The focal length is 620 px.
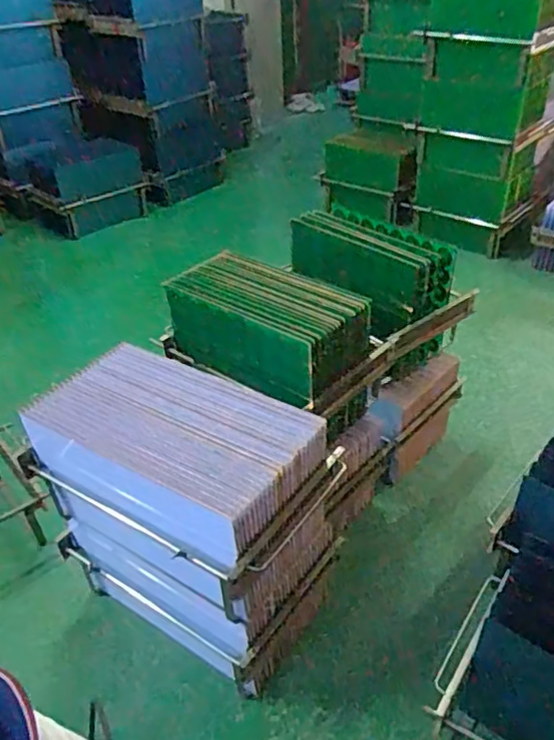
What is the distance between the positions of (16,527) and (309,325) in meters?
1.141

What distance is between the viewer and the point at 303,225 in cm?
205.6

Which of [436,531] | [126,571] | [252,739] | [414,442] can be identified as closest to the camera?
[252,739]

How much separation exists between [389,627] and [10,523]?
1199 mm

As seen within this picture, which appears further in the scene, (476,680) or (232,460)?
(476,680)

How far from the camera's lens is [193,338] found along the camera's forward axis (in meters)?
1.786

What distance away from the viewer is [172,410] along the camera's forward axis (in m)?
1.409

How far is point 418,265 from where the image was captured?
1876 mm

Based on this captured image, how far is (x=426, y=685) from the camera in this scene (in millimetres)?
1482

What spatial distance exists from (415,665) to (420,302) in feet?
3.456

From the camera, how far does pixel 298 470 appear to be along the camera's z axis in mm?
1301

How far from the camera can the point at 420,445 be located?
2132 mm

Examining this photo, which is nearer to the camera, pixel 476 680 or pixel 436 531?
pixel 476 680

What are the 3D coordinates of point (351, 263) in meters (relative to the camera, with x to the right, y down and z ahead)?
(0.242, -0.343, 2.015)

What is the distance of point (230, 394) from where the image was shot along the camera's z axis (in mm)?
1413

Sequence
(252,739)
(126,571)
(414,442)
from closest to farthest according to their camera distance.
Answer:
1. (252,739)
2. (126,571)
3. (414,442)

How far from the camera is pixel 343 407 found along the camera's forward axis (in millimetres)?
1684

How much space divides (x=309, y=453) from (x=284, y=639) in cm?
54.3

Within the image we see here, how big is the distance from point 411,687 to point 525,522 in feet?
1.738

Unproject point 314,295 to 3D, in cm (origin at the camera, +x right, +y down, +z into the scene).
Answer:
(10.2, -20.0, 167.9)

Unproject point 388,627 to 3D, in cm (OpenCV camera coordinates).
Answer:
(31.2, 71.9, 166.7)

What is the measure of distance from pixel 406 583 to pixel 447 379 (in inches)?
26.48

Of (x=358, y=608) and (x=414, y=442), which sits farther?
(x=414, y=442)
